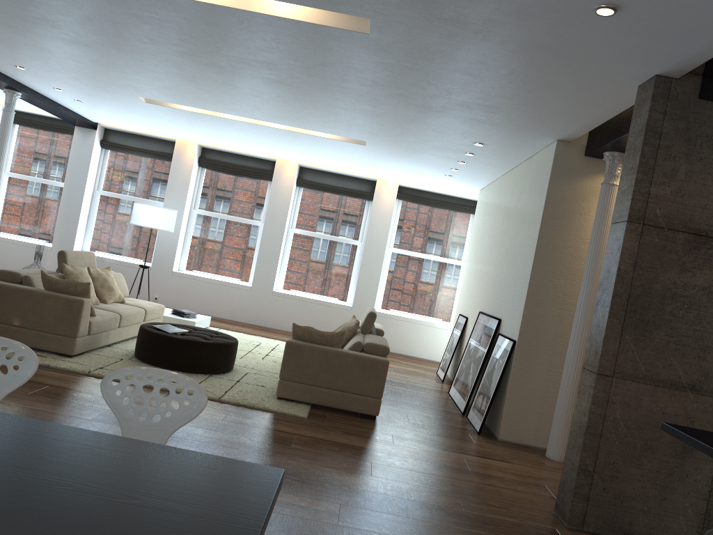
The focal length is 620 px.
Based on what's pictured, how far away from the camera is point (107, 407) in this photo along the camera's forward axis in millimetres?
4648

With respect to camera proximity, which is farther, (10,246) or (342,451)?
(10,246)

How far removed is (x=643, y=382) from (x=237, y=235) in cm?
857

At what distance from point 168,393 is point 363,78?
3206 mm

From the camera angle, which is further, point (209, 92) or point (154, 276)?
point (154, 276)

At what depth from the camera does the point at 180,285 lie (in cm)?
1109

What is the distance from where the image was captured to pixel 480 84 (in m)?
4.87

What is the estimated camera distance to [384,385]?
5.84 meters

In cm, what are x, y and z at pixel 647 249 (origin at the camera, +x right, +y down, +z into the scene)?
(188, -12, 399)

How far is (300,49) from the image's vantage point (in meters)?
4.87

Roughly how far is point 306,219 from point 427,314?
9.36ft

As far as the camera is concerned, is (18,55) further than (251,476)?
Yes

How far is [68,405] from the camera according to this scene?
450 centimetres

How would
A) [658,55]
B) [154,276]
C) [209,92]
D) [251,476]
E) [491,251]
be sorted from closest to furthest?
[251,476], [658,55], [209,92], [491,251], [154,276]

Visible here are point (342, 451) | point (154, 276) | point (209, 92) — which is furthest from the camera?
point (154, 276)

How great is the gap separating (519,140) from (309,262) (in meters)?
5.79

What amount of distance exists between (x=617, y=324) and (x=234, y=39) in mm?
3579

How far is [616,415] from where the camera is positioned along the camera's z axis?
13.1 feet

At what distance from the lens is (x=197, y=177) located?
11.4 m

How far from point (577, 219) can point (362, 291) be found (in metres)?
5.50

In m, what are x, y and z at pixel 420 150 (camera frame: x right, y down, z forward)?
(0.82, -1.48, 7.84)

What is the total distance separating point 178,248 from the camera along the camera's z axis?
1117cm

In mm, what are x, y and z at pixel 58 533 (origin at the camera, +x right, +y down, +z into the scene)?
(-630, 562, 1307)
